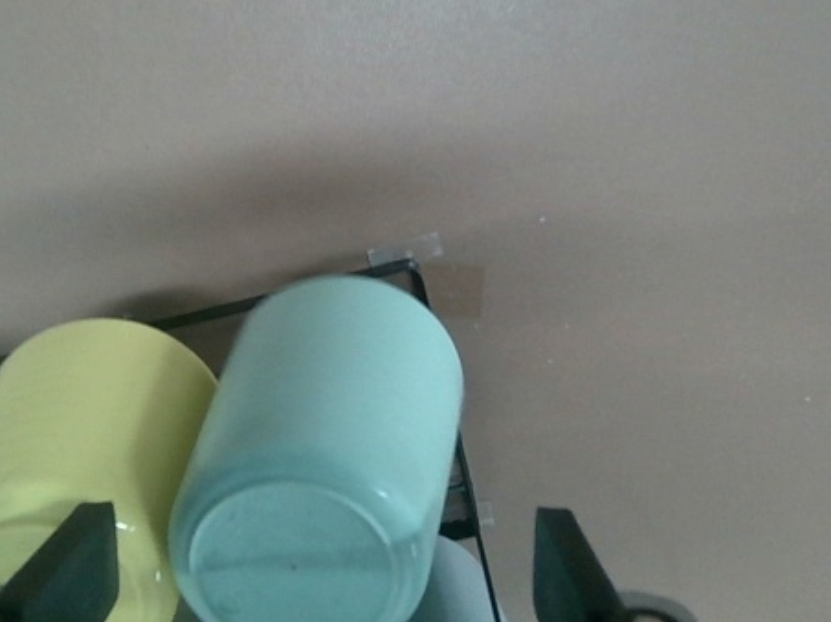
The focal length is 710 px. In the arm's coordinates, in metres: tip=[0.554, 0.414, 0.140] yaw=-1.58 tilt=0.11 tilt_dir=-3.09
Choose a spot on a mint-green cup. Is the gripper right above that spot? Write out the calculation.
Mint-green cup: pixel (320, 492)
Spot straight below the gripper: (332, 523)
Error right in the image ≈ -0.002 m
Error up in the image ≈ 0.012 m
Image right, in the arm's axes = (cos(yaw), sin(yaw)) = (cos(-1.58), sin(-1.58)) = (-0.009, -1.000)
Image up, in the arm's axes = (-sin(yaw), cos(yaw)) = (1.000, -0.009)
Move = error right * image right + error up * image up = -0.002 * (-0.009, -1.000) + 0.012 * (1.000, -0.009) = (0.012, 0.002) m
New position = tip + move = (0.554, 0.414) + (0.012, 0.002) = (0.566, 0.416) m
Length of the move = sqrt(0.012^2 + 0.002^2) = 0.012 m
Lined up (within 0.02 m)? 0.012 < 0.02, so yes
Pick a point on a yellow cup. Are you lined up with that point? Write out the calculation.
Yellow cup: pixel (63, 466)
Spot straight below the gripper: (332, 523)
Error right in the image ≈ -0.064 m
Error up in the image ≈ 0.011 m
Image right, in the arm's axes = (cos(yaw), sin(yaw)) = (cos(-1.58), sin(-1.58)) = (-0.009, -1.000)
Image up, in the arm's axes = (-sin(yaw), cos(yaw)) = (1.000, -0.009)
Move = error right * image right + error up * image up = -0.064 * (-0.009, -1.000) + 0.011 * (1.000, -0.009) = (0.012, 0.064) m
New position = tip + move = (0.554, 0.414) + (0.012, 0.064) = (0.566, 0.478) m
Length of the move = sqrt(0.012^2 + 0.064^2) = 0.065 m
Lined up (within 0.02 m)? 0.065 >= 0.02, so no
